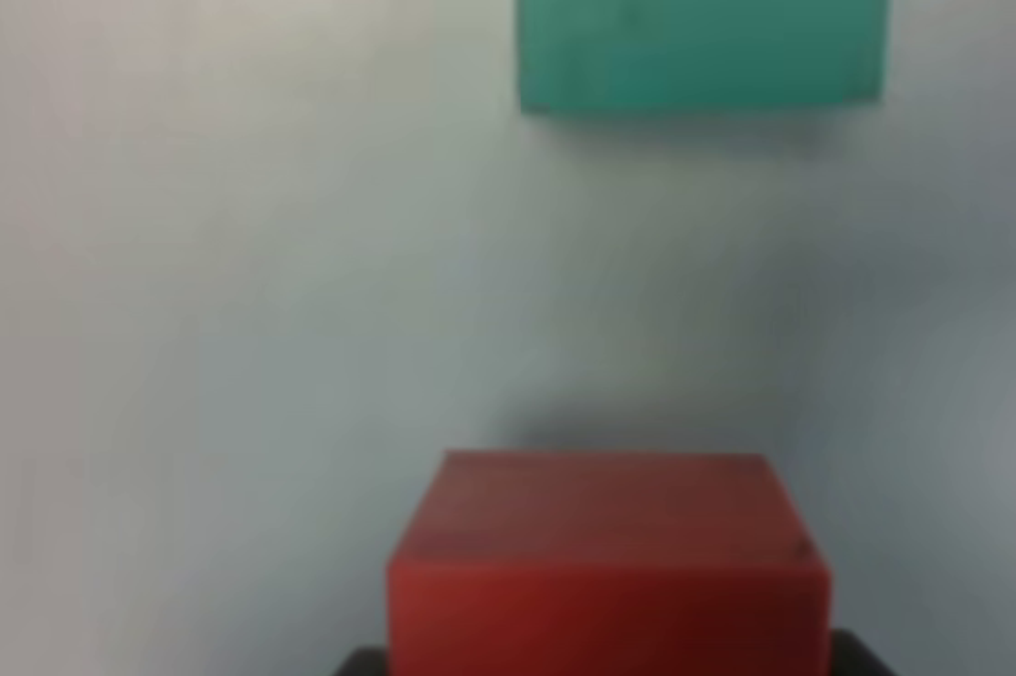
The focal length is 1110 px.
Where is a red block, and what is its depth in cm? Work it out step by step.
Position in the image: (609, 651)
Endpoints: (391, 657), (826, 657)
Size in the image = 826 - 391 = 435 px
Physical size ≈ 4.1 cm
Distance = focal length * physical size / size in the image = 1110 * 4.1 / 435 = 10.5 cm
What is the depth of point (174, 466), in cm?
16.5
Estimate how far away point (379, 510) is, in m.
0.171
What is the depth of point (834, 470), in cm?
17.7
